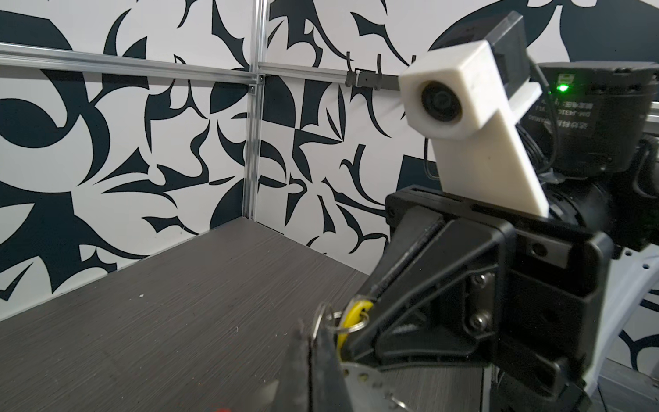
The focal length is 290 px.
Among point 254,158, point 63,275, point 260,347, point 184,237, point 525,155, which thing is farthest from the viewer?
point 254,158

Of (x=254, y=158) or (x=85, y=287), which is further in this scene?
(x=254, y=158)

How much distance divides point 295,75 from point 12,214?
0.657 m

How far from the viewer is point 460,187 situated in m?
0.168

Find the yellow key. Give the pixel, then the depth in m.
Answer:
(355,316), 0.124 m

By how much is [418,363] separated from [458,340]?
0.081 feet

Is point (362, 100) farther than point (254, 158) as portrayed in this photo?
No

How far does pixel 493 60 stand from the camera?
0.369 feet

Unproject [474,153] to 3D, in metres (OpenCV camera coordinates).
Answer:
(0.070, -0.025, 0.148)

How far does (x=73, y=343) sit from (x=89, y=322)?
1.73 inches

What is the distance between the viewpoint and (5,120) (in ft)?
1.400

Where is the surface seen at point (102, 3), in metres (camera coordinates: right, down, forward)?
(-0.416, -0.346, 0.482)

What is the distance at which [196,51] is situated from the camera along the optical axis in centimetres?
67.2

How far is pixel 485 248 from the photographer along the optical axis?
5.09 inches

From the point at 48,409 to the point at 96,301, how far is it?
7.92 inches

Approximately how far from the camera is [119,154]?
1.947 feet

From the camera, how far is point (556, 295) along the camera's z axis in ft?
0.432

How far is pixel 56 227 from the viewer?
0.533 m
